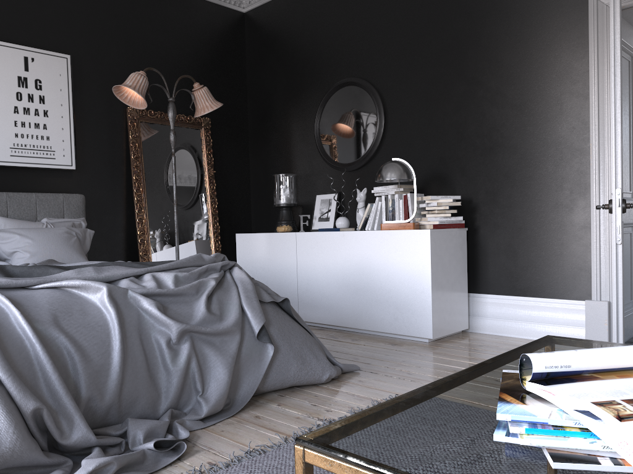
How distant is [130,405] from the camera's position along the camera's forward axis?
8.11ft

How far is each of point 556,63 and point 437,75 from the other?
1.02 metres

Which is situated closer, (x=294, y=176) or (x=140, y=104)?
(x=140, y=104)

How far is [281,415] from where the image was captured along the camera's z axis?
2715 mm

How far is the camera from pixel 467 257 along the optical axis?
4.55 m

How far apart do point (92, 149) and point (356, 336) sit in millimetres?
3081

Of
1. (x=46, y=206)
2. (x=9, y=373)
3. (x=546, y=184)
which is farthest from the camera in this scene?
(x=46, y=206)

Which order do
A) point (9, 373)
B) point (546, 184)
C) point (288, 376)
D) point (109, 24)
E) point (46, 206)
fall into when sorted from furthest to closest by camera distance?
1. point (109, 24)
2. point (46, 206)
3. point (546, 184)
4. point (288, 376)
5. point (9, 373)

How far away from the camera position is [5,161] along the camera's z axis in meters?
4.67

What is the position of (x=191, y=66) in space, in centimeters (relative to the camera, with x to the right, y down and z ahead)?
(-137, -200, 604)

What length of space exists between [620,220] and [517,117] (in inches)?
65.4

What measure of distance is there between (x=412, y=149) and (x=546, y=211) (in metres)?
1.35

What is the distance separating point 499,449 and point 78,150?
514 cm

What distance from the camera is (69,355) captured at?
235 cm

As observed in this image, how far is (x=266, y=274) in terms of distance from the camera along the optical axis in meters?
5.51

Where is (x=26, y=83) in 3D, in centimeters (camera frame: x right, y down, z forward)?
(-253, -144, 478)

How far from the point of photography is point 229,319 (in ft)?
9.58

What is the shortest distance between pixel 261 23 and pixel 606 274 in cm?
460

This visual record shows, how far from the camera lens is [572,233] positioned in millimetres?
4063

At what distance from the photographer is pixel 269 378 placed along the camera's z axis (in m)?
3.00

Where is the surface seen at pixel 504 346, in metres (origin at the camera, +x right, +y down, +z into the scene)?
(1.39, 0.73, 4.06)

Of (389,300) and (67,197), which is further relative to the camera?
(67,197)

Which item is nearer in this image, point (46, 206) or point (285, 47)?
point (46, 206)
